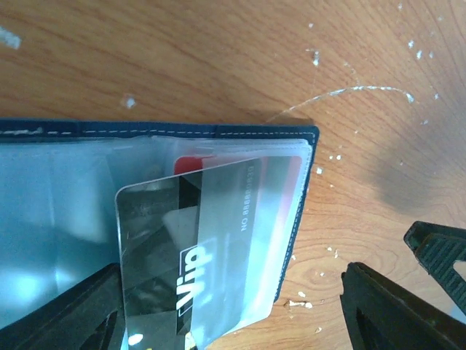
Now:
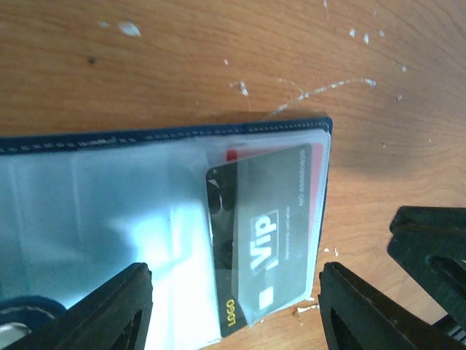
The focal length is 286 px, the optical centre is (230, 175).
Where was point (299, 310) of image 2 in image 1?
[290, 303]
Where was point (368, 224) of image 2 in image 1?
[367, 235]
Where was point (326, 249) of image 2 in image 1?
[329, 248]
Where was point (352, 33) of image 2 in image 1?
[410, 45]
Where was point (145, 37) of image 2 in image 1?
out of view
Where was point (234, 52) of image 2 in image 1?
[320, 19]
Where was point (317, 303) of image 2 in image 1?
[306, 301]
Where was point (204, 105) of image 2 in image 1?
[281, 60]
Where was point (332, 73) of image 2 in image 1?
[385, 75]
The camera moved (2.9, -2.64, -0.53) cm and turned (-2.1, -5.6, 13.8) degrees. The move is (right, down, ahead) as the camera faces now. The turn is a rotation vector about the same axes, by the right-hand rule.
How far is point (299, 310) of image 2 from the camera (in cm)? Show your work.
In image 1: (290, 303)
Lens distortion: small
Corrected for the turn = (290, 303) rotated by (2.1, 5.6, -13.8) degrees = (347, 273)
Parallax in x = 347 − 299 = 48 px
Pixels from centre = 347 − 230 = 117 px
Depth = (focal length × move right − pixels from centre × move ahead) ÷ parallax = (286 × 2.9 − 117 × (-0.53)) ÷ 48 = (829.4 − (-62.01)) ÷ 48 = 891.41 ÷ 48 = 18.6 cm
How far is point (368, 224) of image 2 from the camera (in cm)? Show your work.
In image 1: (367, 235)
Lens distortion: small
Corrected for the turn = (367, 235) rotated by (2.1, 5.6, -13.8) degrees = (412, 188)
Parallax in x = 412 − 368 = 44 px
Pixels from centre = 412 − 230 = 182 px
Depth = (focal length × move right − pixels from centre × move ahead) ÷ parallax = (286 × 2.9 − 182 × (-0.53)) ÷ 44 = (829.4 − (-96.46)) ÷ 44 = 925.86 ÷ 44 = 21.0 cm
